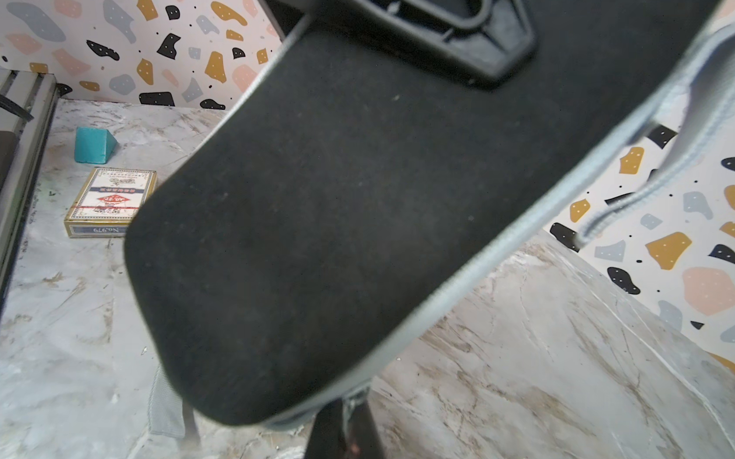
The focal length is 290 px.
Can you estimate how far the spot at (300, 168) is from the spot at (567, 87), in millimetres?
67 millimetres
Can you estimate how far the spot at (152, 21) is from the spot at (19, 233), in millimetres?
416 millimetres
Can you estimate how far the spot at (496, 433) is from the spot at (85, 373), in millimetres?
307 millimetres
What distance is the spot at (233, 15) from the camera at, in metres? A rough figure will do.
0.53 metres
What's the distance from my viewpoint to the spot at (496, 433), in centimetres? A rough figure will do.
25 centimetres
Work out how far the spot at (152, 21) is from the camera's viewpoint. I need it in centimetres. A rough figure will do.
47 centimetres
